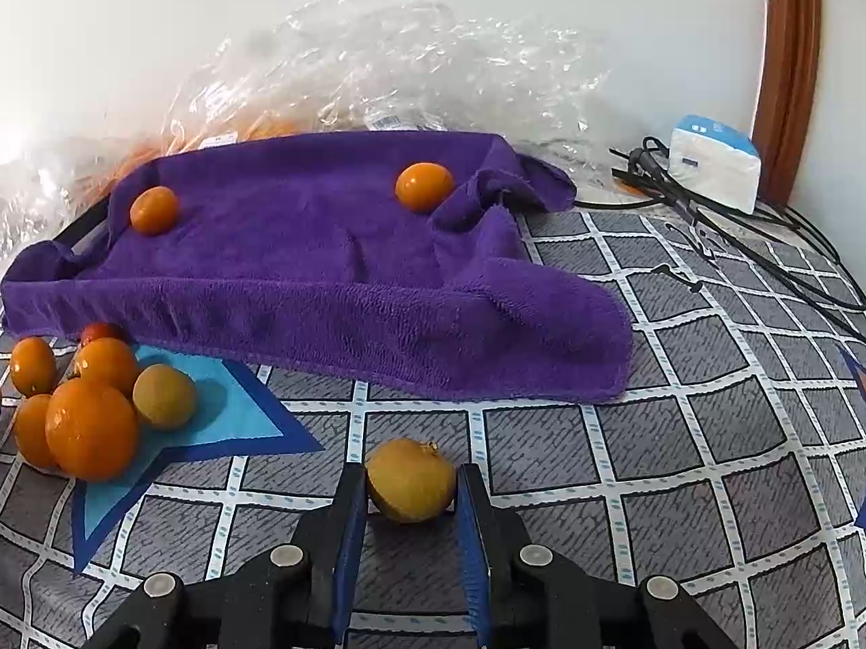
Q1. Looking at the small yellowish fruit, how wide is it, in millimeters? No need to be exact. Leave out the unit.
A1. 24

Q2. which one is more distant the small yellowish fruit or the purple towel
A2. purple towel

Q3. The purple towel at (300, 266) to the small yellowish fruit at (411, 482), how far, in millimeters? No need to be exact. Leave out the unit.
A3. 144

